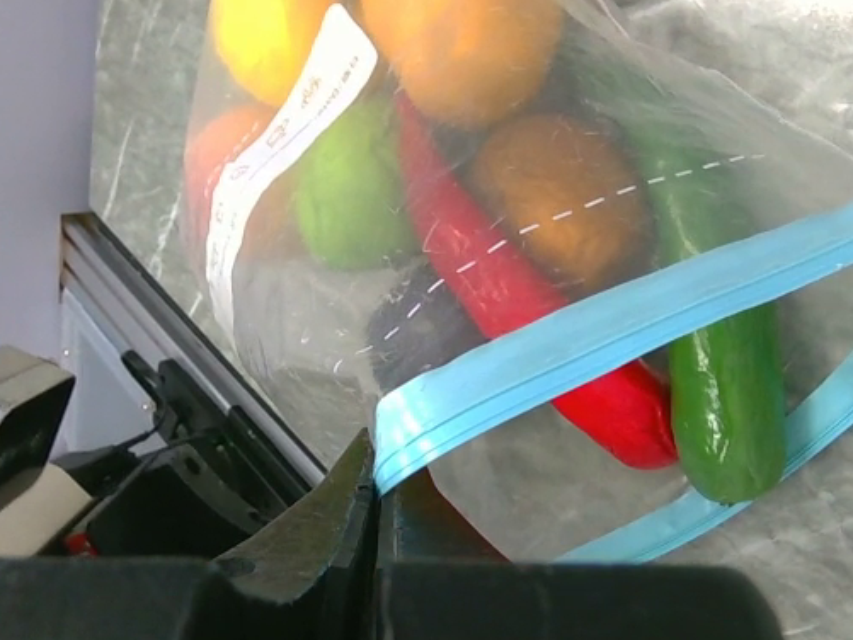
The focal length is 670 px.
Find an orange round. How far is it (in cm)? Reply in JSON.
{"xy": [467, 33], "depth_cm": 21.6}
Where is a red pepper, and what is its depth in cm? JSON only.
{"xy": [622, 407], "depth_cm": 22.1}
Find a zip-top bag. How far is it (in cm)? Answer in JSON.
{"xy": [492, 232], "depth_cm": 22.2}
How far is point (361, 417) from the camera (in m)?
0.354
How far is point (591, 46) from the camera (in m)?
0.214
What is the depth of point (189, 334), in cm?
48.9
